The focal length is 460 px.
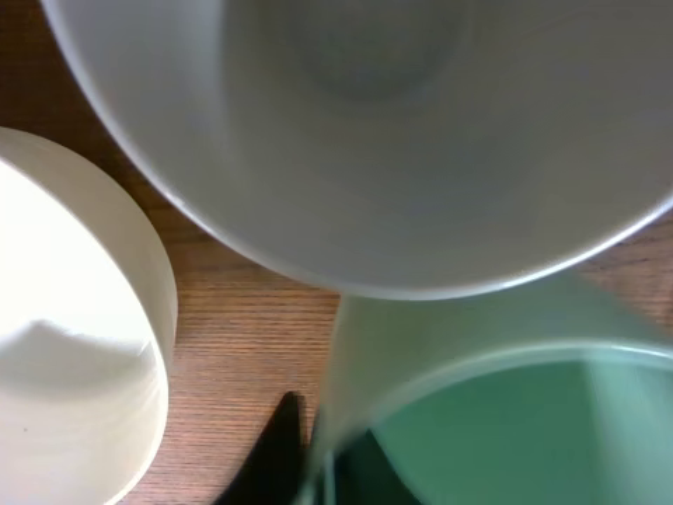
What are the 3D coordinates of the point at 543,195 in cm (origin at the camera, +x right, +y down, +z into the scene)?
(2.7, -0.8, 6.1)

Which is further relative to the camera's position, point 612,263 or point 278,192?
point 612,263

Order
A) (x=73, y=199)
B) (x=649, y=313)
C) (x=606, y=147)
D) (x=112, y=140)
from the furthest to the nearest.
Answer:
(x=649, y=313) > (x=112, y=140) > (x=73, y=199) > (x=606, y=147)

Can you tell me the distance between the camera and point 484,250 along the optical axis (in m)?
0.058

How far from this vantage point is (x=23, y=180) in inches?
3.38

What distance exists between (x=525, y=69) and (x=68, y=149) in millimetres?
119

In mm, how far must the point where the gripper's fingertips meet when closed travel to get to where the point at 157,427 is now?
44

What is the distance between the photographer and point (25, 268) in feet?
0.472

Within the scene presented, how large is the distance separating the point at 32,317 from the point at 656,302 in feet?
0.681

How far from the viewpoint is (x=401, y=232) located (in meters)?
0.065

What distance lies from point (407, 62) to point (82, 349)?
0.463ft

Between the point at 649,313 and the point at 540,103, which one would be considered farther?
the point at 649,313

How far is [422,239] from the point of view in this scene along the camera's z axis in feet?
0.207

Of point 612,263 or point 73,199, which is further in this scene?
point 612,263

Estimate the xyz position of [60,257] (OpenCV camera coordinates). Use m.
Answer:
(-0.088, 0.002, 0.142)

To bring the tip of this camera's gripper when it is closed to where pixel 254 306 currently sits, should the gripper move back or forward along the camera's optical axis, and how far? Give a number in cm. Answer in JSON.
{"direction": "forward", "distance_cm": 5.6}

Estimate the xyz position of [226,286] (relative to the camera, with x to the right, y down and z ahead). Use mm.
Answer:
(-36, 11, 149)

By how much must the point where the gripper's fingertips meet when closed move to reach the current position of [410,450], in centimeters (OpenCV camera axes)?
(2.4, 2.0, 2.9)

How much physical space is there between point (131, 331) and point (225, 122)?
0.106 meters

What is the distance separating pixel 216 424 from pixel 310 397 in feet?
0.127

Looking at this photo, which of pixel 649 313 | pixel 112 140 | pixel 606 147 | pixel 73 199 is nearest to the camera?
pixel 606 147

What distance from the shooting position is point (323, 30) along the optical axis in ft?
0.388

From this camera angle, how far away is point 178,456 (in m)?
0.178

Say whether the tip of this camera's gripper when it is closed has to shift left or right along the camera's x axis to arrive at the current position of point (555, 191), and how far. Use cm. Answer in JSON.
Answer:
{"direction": "right", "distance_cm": 3.3}

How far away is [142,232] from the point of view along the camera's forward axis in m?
0.124

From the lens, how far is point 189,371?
162 mm

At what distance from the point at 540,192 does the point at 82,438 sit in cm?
15.5
